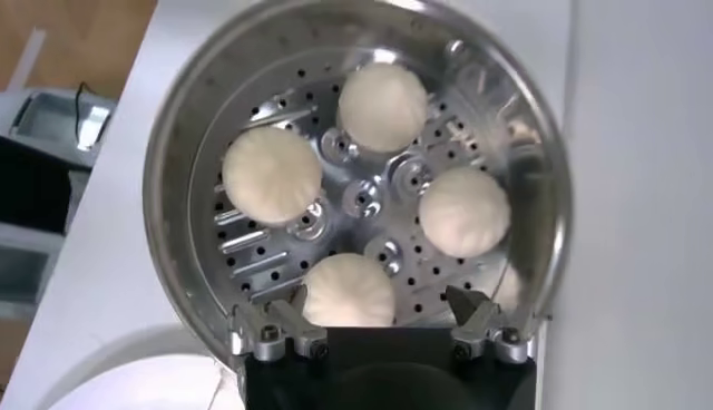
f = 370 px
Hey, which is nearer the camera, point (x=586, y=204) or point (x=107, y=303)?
point (x=107, y=303)
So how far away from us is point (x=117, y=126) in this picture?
about 44.0 centimetres
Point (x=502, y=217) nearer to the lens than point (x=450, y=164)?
yes
